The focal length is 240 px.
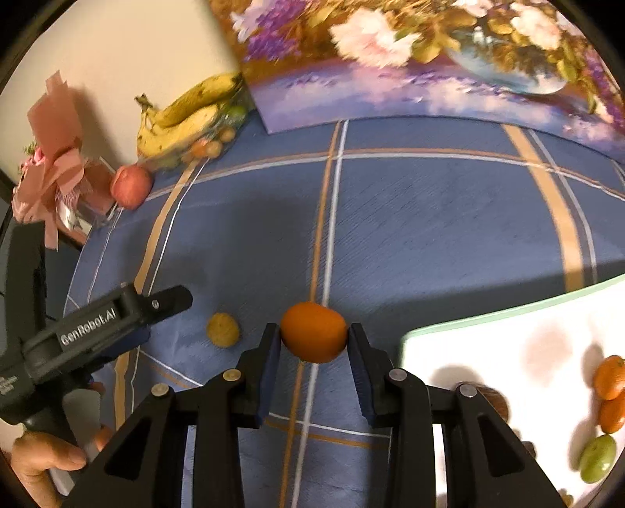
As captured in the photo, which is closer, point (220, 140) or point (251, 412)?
point (251, 412)

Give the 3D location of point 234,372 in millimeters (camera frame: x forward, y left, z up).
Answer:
(79, 28, -38)

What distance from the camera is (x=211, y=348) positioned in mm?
177

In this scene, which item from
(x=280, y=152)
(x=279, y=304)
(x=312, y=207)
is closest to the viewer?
(x=279, y=304)

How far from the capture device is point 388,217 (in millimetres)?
170

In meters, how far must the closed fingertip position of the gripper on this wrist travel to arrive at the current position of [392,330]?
0.051

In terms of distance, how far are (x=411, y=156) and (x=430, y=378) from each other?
0.594ft

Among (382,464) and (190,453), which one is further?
(190,453)

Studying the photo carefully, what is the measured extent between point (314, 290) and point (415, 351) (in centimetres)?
8.0

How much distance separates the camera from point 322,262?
174 millimetres

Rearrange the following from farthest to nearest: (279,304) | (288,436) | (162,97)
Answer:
(162,97), (279,304), (288,436)

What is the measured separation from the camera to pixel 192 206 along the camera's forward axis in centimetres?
25.7

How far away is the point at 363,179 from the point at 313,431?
0.649ft

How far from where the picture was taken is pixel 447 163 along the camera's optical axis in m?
0.172

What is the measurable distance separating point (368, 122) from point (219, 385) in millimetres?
271

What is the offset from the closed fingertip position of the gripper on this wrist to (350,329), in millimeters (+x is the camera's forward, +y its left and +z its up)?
(-15, -18, 6)

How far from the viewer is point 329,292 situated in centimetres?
16.4

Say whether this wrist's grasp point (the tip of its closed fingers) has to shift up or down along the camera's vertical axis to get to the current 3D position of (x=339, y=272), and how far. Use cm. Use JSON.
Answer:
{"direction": "up", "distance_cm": 3.3}

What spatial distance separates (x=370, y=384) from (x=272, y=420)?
10.4cm

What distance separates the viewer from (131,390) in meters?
0.187

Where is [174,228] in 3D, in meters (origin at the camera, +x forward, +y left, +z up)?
(0.255, 0.166, 0.049)

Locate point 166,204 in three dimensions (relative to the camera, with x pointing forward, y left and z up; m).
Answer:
(0.285, 0.203, 0.089)

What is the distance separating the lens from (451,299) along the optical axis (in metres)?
0.134

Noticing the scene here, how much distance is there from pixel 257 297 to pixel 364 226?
0.319 feet

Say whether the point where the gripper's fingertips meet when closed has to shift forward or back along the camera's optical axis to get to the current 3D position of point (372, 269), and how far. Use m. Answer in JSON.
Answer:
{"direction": "forward", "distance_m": 0.031}

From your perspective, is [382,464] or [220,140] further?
[220,140]

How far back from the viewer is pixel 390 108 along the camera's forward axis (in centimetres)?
21.1
